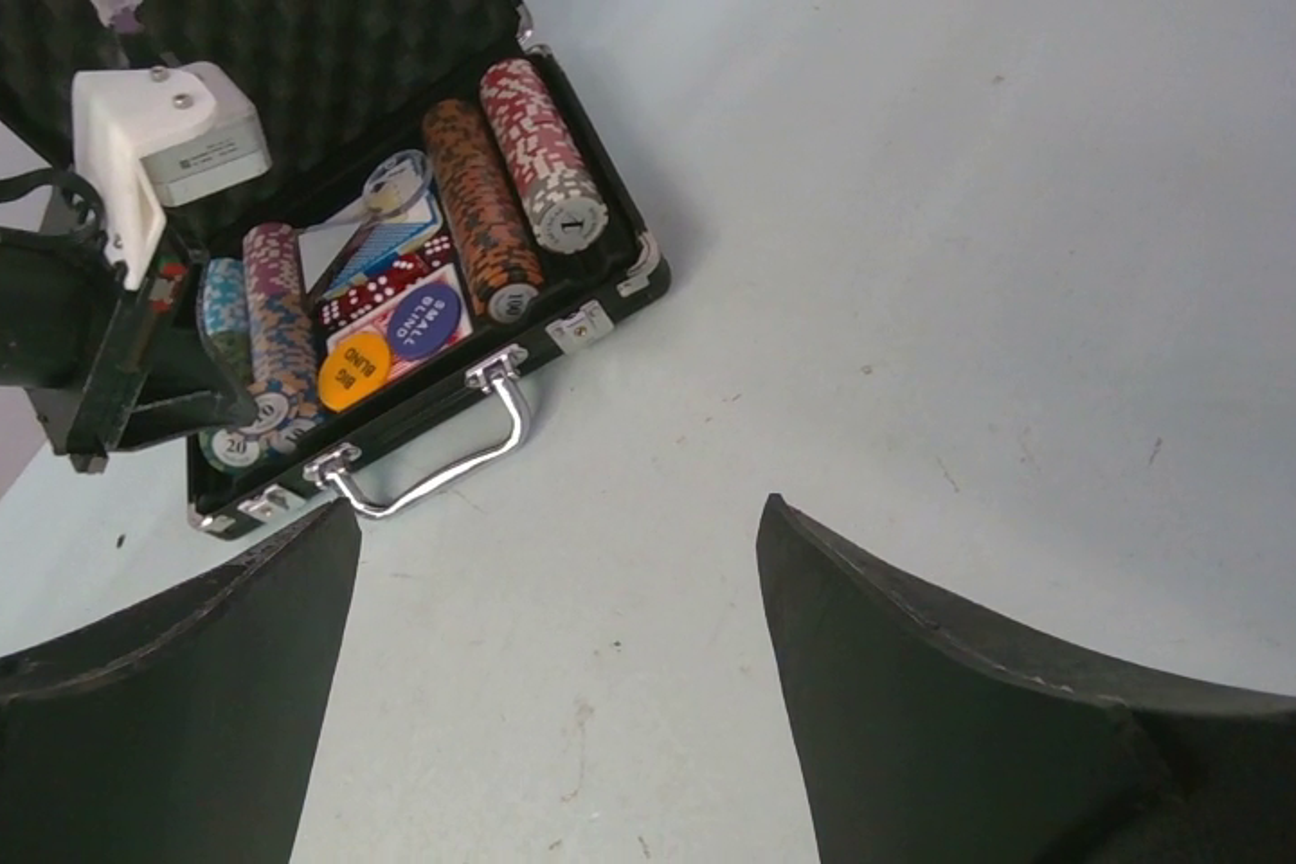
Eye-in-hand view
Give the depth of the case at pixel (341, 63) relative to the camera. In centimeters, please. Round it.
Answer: 48 cm
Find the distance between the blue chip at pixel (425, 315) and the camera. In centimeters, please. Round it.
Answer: 43 cm
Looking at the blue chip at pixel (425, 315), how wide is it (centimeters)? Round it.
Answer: 5 cm
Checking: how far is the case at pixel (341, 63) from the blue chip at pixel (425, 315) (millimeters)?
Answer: 183 mm
